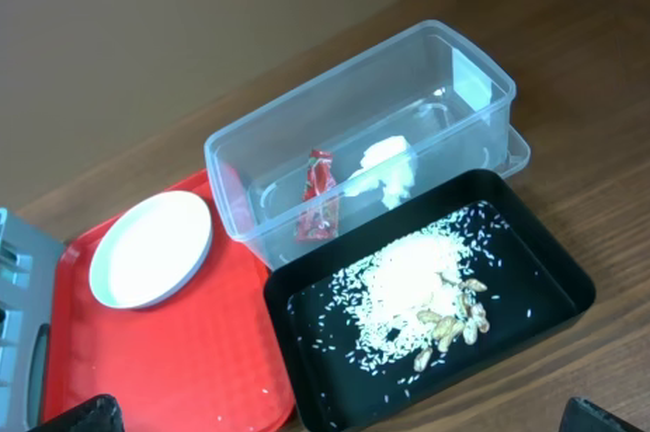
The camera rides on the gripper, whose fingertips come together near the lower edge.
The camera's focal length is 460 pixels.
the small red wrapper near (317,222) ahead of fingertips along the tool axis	356mm
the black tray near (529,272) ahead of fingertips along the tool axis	310mm
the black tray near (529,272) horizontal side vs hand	right
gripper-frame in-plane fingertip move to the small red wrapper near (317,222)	left 24mm / down 93mm
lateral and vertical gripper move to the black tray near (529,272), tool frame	right 177mm / down 125mm
